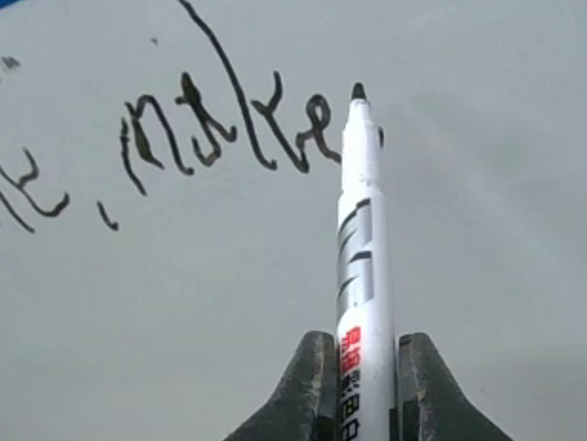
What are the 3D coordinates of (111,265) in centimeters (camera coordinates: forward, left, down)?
(27.2, 5.8, 1.5)

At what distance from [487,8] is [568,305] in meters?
0.09

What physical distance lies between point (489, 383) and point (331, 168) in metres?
0.08

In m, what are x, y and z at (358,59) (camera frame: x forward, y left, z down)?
(0.199, -0.016, -0.038)

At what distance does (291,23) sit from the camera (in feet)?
0.66

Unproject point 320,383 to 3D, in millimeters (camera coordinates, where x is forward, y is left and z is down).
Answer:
(119, -4, 24)

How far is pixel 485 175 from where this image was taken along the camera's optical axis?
0.673 feet

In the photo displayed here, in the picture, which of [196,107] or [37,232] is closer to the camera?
[196,107]

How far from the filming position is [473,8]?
0.18 m

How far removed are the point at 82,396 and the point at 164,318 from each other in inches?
2.57

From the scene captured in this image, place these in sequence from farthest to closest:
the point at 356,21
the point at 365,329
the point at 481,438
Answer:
the point at 356,21 → the point at 365,329 → the point at 481,438

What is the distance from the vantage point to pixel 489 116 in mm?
196

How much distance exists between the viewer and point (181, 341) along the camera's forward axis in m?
0.28

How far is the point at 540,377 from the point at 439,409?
0.14 metres

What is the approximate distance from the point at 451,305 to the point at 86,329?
13.3cm

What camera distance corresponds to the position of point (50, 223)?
26.9 cm

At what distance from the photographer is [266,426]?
0.335 ft

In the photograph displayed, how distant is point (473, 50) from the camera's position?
0.616 feet

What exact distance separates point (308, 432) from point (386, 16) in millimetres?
118

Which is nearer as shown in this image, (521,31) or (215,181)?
(521,31)

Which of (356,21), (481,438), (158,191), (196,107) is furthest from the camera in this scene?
(158,191)

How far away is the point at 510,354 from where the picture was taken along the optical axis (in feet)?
0.78

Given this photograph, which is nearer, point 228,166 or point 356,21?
point 356,21
